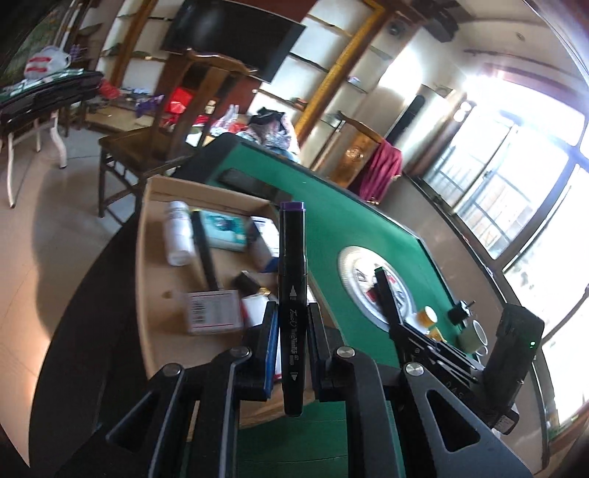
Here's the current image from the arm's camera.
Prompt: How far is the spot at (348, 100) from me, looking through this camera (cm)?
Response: 176.9 centimeters

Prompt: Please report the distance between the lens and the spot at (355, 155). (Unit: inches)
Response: 49.6 inches

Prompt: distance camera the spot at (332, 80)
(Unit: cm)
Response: 163.3 centimeters

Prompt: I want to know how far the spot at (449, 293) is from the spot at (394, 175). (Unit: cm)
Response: 88.1 centimeters

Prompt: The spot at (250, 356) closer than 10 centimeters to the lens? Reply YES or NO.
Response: YES

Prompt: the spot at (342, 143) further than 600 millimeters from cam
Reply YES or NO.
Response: YES

